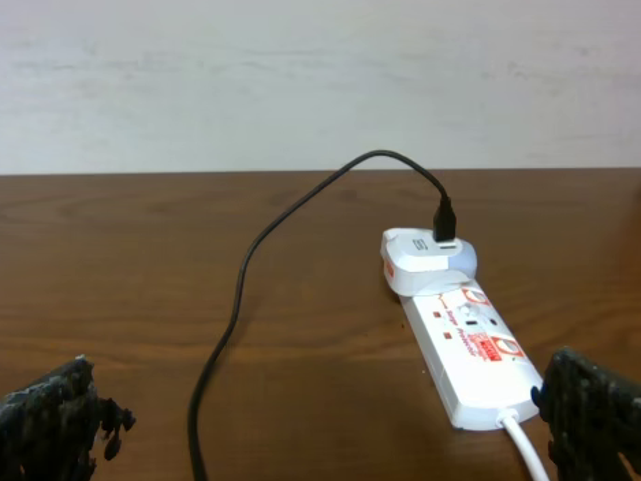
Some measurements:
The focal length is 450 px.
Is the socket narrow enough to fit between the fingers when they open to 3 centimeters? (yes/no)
No
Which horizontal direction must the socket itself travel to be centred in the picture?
Left
